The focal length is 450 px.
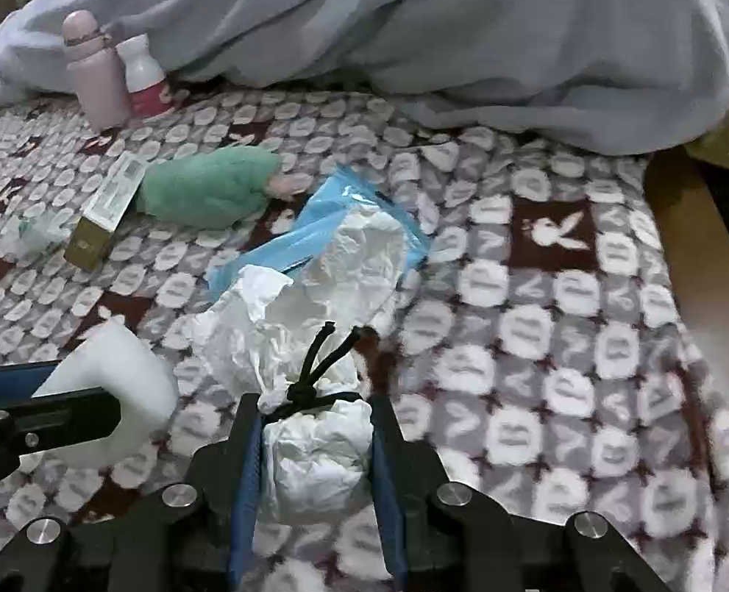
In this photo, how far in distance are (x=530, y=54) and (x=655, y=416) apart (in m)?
0.215

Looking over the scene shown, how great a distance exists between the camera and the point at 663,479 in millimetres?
137

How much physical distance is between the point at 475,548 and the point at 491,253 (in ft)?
0.613

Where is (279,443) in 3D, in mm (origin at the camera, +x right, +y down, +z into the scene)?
(-19, 33, 98)

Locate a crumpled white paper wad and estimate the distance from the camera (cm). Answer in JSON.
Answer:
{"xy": [317, 453], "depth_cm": 9.9}

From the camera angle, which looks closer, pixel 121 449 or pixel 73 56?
pixel 121 449

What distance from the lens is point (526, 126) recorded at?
0.935 ft

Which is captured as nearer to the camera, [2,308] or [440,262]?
[440,262]

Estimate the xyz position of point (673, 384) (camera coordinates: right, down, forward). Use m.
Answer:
(0.140, 0.039, 0.167)

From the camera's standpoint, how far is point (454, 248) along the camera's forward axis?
0.243 metres

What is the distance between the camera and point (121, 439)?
0.147 m

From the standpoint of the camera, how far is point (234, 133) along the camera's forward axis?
40.9cm

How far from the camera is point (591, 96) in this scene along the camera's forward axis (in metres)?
0.250

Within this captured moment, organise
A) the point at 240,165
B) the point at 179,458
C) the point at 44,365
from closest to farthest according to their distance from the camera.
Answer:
the point at 44,365 → the point at 179,458 → the point at 240,165

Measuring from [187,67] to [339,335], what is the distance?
46.0cm

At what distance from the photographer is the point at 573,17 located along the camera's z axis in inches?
8.40

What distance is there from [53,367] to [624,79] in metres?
0.346

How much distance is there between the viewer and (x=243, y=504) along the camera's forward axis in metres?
0.079
